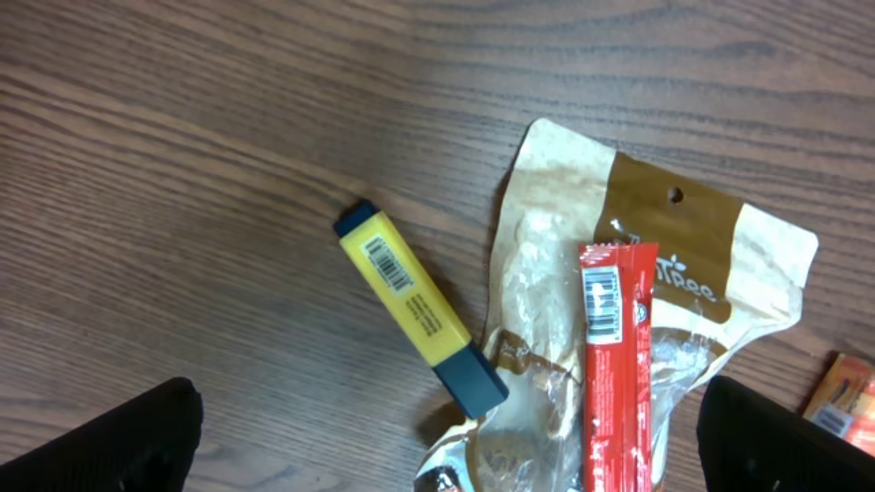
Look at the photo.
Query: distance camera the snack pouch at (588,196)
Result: 205 millimeters
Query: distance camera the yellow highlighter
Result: 207 millimeters
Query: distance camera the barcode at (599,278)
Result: 187 millimeters
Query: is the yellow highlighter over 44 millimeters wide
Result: nope
